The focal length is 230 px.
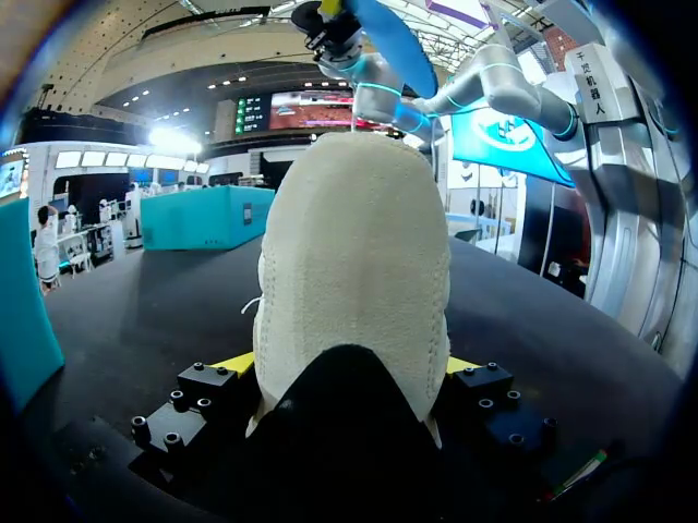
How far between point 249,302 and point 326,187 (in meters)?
0.195

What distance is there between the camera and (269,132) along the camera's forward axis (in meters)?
5.087

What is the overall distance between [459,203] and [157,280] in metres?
4.534

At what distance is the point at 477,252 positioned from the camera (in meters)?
0.533

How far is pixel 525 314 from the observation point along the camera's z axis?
0.209m

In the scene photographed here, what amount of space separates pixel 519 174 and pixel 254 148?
594.6cm

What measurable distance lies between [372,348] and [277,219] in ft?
0.181

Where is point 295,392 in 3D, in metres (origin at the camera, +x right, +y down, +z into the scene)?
(-0.016, 0.039, 0.063)

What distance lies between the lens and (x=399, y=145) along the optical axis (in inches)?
2.99

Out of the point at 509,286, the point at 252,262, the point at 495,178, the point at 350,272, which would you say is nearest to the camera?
the point at 350,272

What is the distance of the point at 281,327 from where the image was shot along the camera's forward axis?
7.7cm

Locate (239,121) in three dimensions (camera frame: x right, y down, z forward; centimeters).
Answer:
(-285.0, -386.6, 474.0)

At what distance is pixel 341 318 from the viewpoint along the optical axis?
0.073 meters

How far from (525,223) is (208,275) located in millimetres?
2108

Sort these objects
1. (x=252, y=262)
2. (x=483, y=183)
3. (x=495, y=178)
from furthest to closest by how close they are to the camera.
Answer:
(x=483, y=183) → (x=495, y=178) → (x=252, y=262)

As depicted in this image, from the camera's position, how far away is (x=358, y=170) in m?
0.073

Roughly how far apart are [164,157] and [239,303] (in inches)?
252.29

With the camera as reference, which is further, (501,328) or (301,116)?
(301,116)

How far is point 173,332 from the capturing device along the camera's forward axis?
0.155 metres

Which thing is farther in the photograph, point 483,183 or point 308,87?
point 308,87

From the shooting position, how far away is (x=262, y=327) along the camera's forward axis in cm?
8.2

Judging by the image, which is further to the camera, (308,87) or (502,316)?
(308,87)

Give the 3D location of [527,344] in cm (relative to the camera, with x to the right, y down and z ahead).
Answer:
(16.4, 7.1, 15.3)
